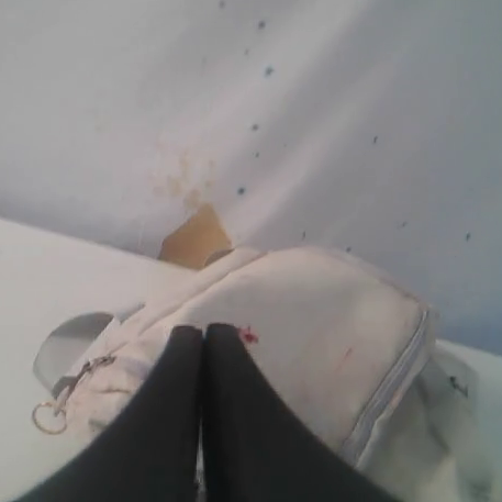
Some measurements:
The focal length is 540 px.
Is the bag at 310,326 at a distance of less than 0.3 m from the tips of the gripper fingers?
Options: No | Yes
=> No
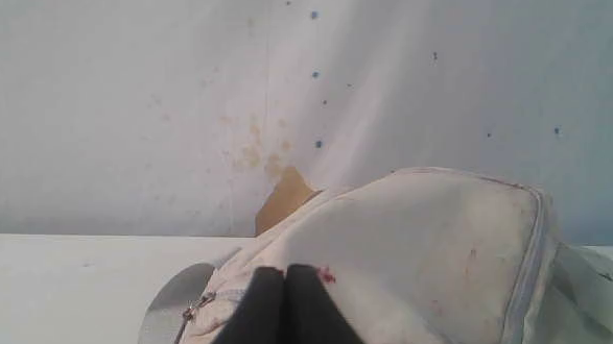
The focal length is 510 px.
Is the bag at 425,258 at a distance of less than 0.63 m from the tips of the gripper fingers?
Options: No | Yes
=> Yes
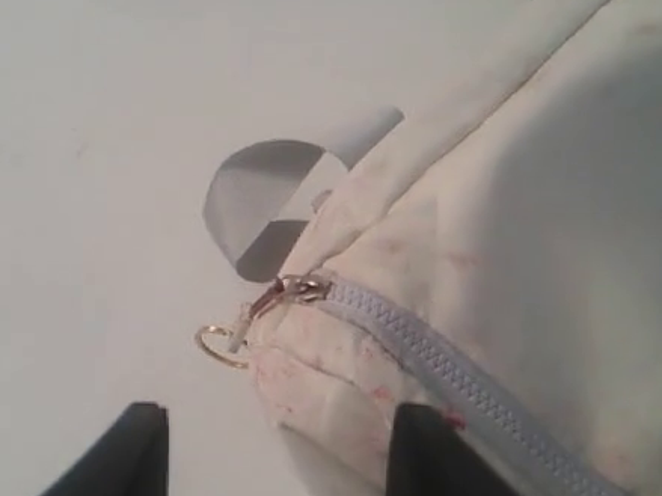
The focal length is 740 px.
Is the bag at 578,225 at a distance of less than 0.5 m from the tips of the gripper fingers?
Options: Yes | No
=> Yes
